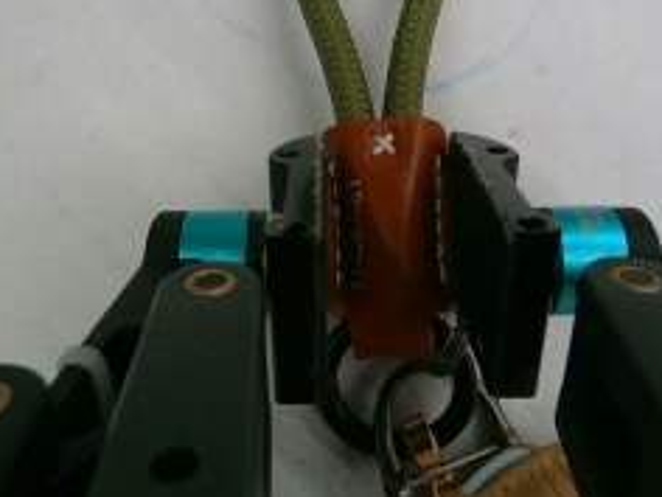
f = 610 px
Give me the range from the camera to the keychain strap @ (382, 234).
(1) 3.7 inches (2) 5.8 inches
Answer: (1) 3.7 inches
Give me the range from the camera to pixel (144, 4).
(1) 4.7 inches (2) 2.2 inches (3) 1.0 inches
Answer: (1) 4.7 inches
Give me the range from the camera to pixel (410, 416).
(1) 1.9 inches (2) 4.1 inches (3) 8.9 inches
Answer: (2) 4.1 inches
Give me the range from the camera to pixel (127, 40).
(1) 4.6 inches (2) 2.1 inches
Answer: (1) 4.6 inches
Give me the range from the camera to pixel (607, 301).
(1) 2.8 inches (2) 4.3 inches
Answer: (1) 2.8 inches
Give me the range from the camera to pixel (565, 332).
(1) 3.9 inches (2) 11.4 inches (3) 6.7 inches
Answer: (1) 3.9 inches
